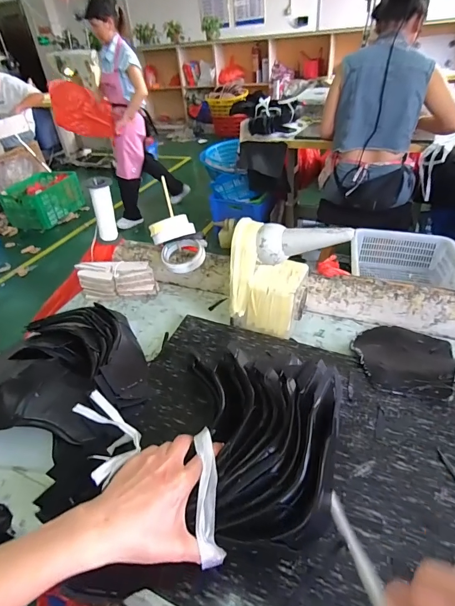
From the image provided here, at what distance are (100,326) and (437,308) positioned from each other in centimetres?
60.1

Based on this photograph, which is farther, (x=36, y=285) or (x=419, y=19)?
(x=36, y=285)

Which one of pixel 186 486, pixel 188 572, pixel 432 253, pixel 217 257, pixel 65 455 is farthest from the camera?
pixel 432 253

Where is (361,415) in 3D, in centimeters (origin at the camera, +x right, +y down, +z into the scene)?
(19.6, 16.5, 51.3)

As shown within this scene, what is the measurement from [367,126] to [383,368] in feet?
4.175

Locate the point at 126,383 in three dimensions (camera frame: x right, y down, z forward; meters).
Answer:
(-0.163, 0.129, 0.565)

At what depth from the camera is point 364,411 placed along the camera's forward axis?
516mm

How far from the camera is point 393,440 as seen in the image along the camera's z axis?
47.9 centimetres

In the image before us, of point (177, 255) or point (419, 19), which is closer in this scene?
point (177, 255)

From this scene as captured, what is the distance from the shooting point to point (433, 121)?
1.471 m

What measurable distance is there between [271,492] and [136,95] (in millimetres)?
2776

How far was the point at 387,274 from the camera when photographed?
4.586ft

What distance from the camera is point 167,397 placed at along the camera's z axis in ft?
1.855

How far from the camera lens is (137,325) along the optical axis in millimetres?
738

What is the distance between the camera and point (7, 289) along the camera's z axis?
7.680ft

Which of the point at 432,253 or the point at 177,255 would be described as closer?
the point at 177,255

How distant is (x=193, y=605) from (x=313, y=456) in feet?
0.701

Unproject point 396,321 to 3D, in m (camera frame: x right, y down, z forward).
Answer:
(0.328, 0.035, 0.679)

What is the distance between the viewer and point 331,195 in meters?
1.696

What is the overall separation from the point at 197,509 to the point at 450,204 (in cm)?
223.5

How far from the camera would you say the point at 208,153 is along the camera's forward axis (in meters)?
2.693

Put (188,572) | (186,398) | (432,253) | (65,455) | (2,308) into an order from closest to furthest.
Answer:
(188,572) → (65,455) → (186,398) → (432,253) → (2,308)

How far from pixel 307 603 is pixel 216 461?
168 mm
